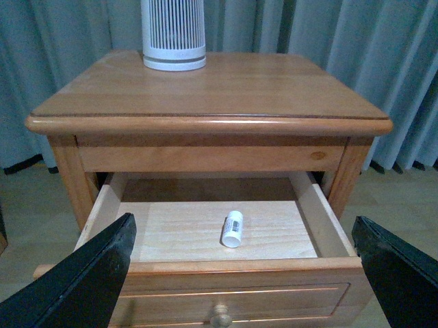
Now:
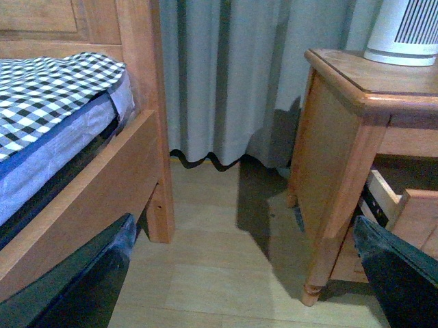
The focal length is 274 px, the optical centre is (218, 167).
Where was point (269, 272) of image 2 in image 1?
hidden
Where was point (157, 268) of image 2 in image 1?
hidden
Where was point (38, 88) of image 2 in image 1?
out of view
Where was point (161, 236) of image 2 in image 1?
hidden
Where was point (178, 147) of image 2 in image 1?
hidden
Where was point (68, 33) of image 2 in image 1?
out of view
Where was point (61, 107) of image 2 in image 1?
out of view
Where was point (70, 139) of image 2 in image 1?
out of view
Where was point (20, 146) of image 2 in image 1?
out of view
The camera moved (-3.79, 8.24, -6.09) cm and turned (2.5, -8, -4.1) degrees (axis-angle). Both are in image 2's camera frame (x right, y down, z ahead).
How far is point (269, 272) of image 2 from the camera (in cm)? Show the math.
In image 1: hidden, so can't triangulate
Depth ≈ 67.6 cm
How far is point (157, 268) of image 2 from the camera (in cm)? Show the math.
In image 1: hidden, so can't triangulate
Depth ≈ 67.6 cm
